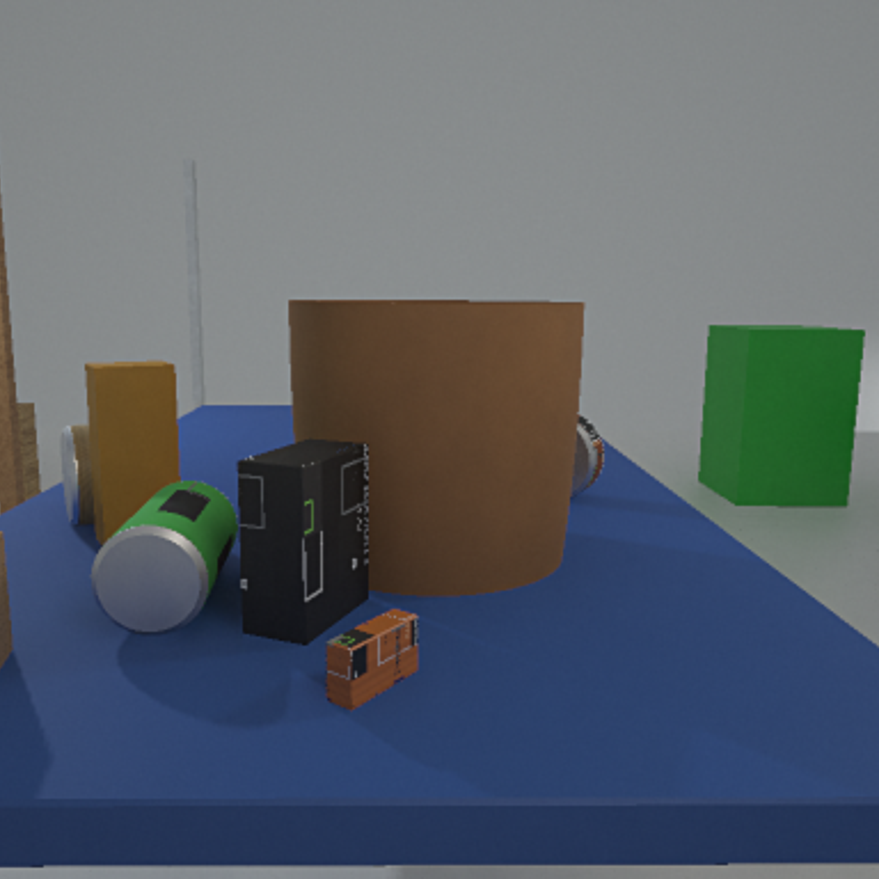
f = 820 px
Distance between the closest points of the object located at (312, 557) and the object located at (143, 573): 1.8 centimeters
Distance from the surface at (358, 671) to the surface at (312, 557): 8.9 centimeters
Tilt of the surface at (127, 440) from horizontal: 90 deg
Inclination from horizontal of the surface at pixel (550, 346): 89 deg
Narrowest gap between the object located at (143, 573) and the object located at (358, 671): 10.9 centimeters
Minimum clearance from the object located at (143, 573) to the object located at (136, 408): 6.0 centimeters
